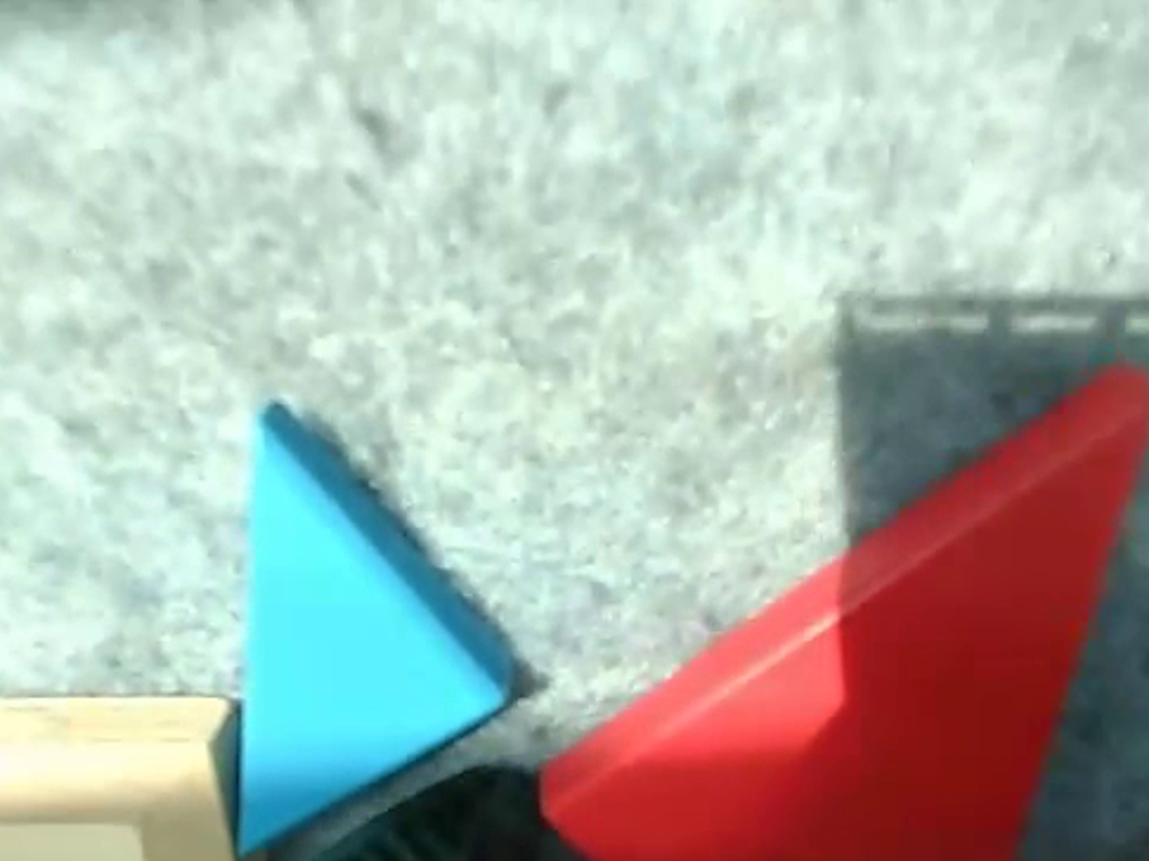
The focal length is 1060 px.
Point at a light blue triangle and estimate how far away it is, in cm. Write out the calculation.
Position in the image: (372, 665)
Edge pixels: (247, 628), (500, 638)
Size in pixels = sqrt((500 - 247)^2 + (638 - 628)^2) = 253 px
Actual size ≈ 2.4 cm
Depth = focal length * actual size / size in pixels = 1060 * 2.4 / 253 = 10.1 cm
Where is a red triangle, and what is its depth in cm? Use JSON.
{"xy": [812, 803], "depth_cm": 10.7}
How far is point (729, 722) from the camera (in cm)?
10.4
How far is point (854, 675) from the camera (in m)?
0.101
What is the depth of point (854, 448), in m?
0.099
